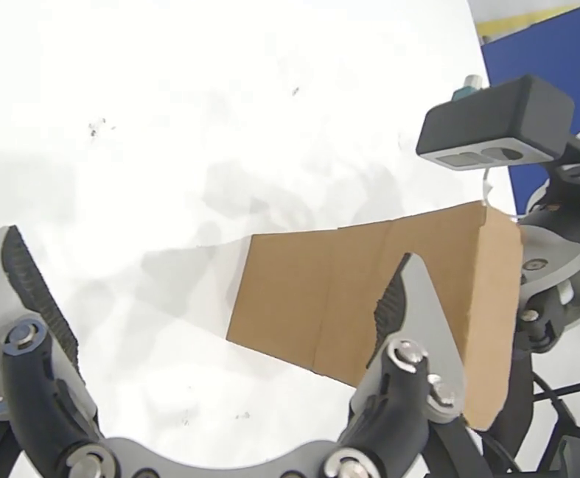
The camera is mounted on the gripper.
- What distance is the surface at x=378, y=174 from the camera at (inches)? Round it.
= 15
- How distant is the surface at x=65, y=1 from the surface at x=239, y=353 (inches)? Round it.
= 10
- How far is the surface at x=88, y=315 from where the picture was taken (inches)? Round it.
= 7
